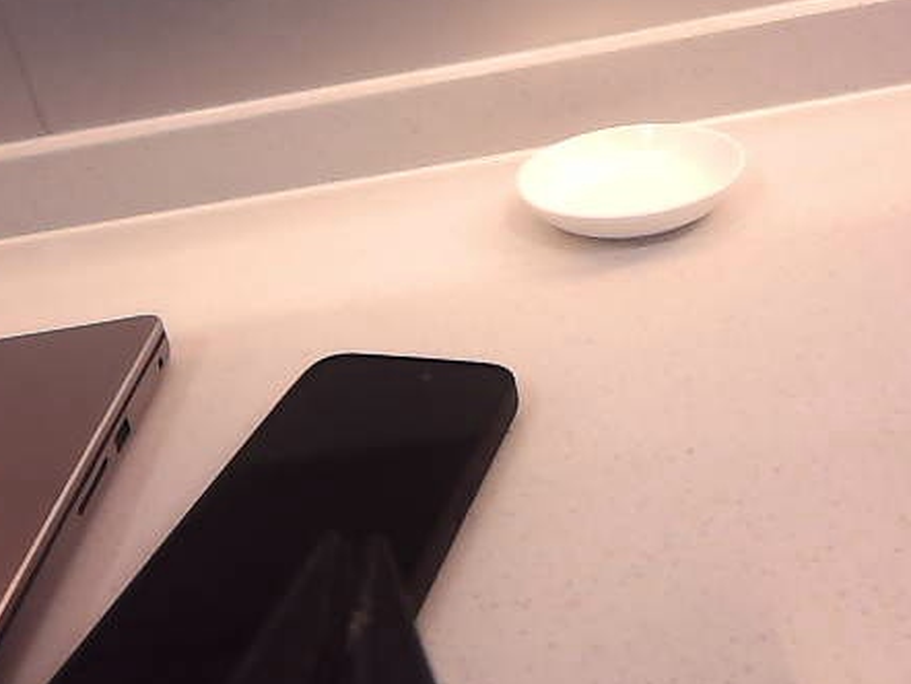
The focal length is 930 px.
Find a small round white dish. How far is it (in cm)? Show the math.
Position in the image: (635, 180)
Endpoints: (523, 194), (742, 167)
Size in pixels = √((742 − 523)² + (194 − 167)²) = 221 px
Physical size ≈ 9.6 cm
Distance from the camera = focal length × physical size ÷ size in pixels = 930 × 9.6 ÷ 221 = 40.4 cm
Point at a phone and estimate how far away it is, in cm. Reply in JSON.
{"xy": [380, 443], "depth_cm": 29.0}
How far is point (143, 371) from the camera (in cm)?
34.8
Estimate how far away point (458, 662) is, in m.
0.226
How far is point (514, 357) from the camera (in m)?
0.339
